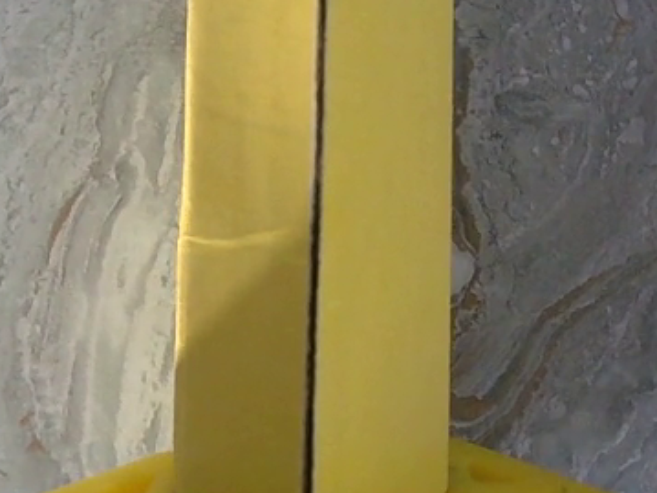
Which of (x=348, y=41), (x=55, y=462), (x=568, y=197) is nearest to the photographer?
(x=348, y=41)

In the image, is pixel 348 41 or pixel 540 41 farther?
pixel 540 41

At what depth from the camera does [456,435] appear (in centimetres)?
21.6

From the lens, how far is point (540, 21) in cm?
22.5

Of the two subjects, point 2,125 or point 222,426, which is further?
point 2,125

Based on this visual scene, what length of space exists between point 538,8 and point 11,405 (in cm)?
19.9

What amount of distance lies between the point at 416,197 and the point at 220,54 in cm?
2.5

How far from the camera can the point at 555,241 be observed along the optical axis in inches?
8.77

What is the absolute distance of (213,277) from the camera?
0.237ft

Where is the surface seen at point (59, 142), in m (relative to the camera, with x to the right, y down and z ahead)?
(-0.079, -0.031, 0.205)

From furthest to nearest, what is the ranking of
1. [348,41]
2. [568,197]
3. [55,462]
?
[568,197] > [55,462] > [348,41]

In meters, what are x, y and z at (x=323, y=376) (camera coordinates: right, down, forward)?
(-0.001, 0.012, 0.069)

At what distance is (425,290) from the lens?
75 millimetres

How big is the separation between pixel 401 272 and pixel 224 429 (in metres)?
0.024

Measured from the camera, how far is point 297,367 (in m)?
0.069

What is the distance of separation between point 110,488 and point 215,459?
1.6 cm

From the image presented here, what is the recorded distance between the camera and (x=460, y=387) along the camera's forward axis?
0.217 meters

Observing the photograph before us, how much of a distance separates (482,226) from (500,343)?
3.6cm

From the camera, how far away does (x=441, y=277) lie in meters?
0.076

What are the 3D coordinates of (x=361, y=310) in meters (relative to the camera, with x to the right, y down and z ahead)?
(0.003, 0.006, 0.071)

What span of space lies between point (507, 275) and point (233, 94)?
16.4cm

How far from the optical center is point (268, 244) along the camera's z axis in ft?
0.231

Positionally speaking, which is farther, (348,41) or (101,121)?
(101,121)
